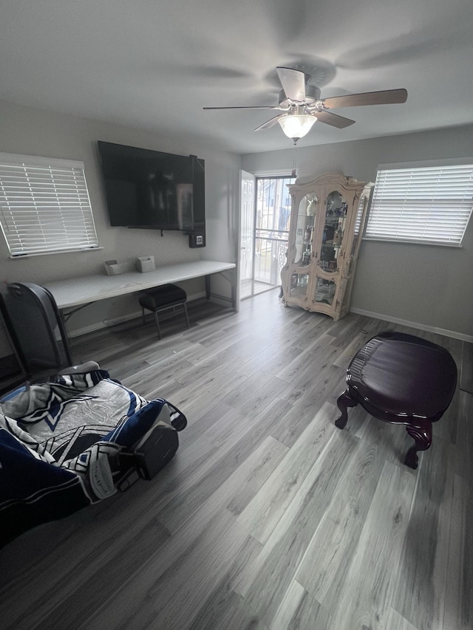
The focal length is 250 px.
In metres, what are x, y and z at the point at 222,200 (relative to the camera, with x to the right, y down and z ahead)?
(-0.23, -1.87, 4.07)

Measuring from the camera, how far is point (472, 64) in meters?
1.42

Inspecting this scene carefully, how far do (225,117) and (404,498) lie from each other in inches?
129

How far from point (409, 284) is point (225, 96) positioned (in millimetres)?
3007

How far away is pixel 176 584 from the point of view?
108 cm

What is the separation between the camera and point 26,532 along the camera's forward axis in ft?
3.84

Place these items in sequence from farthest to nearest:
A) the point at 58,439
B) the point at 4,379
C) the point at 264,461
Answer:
the point at 4,379
the point at 264,461
the point at 58,439

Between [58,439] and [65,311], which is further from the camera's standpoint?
[65,311]

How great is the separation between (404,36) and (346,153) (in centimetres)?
241

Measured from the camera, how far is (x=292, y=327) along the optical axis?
11.0 feet

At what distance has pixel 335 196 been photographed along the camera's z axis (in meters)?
3.29

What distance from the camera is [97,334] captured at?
312cm

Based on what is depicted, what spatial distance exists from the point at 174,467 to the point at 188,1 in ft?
7.59

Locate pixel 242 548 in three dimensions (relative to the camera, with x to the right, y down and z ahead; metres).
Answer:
(0.03, 1.12, 1.20)

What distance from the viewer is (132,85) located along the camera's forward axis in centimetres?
178

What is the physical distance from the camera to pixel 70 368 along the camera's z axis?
5.88ft

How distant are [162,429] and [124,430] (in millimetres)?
232

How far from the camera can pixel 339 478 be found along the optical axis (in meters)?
1.51

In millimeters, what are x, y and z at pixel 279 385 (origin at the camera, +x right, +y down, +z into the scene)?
(393, 645, 2273)

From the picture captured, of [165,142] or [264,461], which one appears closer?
[264,461]

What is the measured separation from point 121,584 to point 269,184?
5015 millimetres

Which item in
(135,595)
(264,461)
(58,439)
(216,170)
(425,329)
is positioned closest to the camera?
(135,595)

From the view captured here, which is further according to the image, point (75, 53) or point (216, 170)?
point (216, 170)
